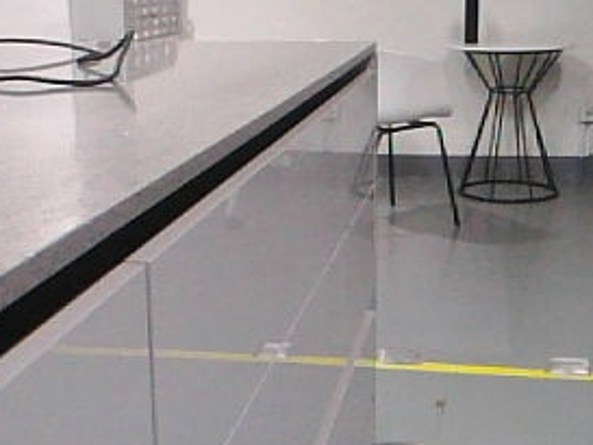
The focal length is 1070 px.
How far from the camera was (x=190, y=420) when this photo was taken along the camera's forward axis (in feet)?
2.38

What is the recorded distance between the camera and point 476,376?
268.3 centimetres

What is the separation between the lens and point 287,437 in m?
1.08

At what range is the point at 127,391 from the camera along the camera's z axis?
607mm

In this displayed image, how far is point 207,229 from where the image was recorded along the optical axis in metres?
0.75

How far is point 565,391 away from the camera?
9.178 feet

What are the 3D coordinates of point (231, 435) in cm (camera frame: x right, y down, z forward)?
(-5.1, 16.8, 84.4)

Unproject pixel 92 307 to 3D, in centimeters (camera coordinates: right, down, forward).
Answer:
(-10.5, 4.4, 55.2)

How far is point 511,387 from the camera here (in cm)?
260.7

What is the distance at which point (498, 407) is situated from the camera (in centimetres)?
246.6

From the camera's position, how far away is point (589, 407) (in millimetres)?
2692
